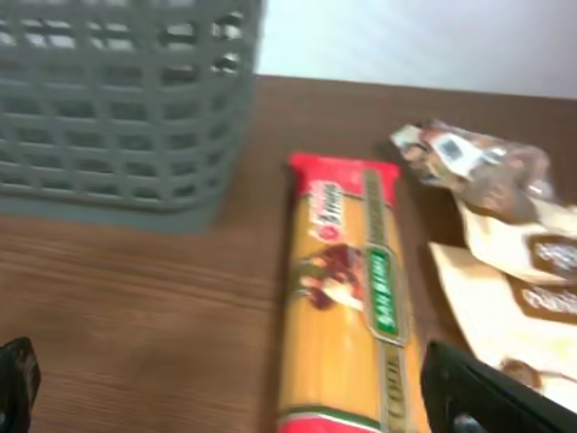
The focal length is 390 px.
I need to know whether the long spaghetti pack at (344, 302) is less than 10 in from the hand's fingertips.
yes

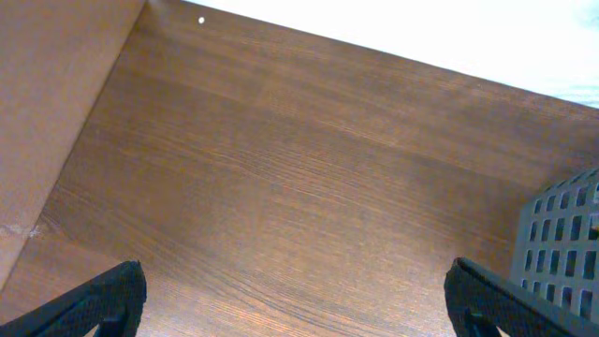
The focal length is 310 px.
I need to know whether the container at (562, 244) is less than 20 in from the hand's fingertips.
yes

